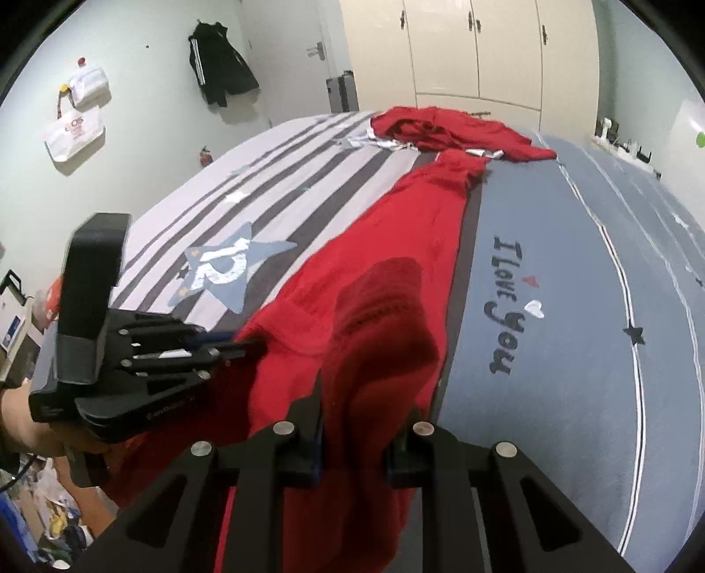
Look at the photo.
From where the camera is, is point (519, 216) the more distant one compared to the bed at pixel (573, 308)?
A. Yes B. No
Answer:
A
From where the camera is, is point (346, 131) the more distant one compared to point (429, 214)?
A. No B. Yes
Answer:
B
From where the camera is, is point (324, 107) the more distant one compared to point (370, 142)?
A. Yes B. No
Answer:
A
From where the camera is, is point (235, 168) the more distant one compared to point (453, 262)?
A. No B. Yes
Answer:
B
